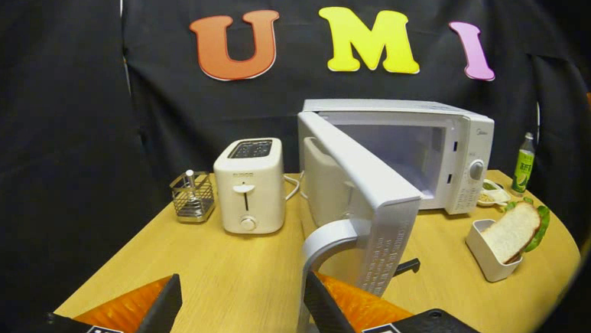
<question>closest to cam between pixel (424,222) and pixel (134,51)? Format: JSON</question>
<answer>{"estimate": "pixel (424,222)"}</answer>
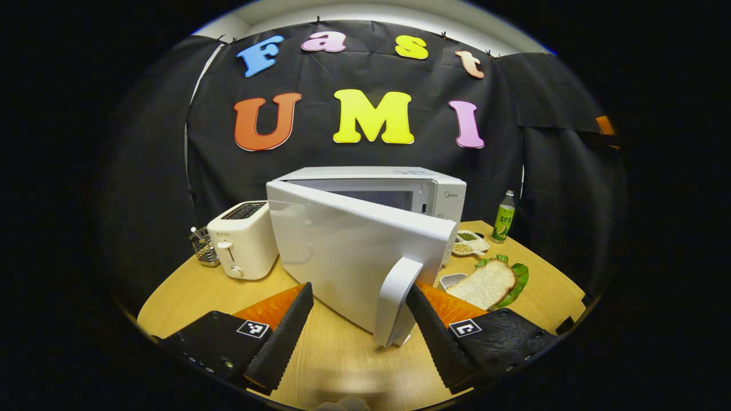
<question>closest to cam between pixel (366,310) and pixel (453,168)? Format: JSON</question>
<answer>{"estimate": "pixel (366,310)"}</answer>
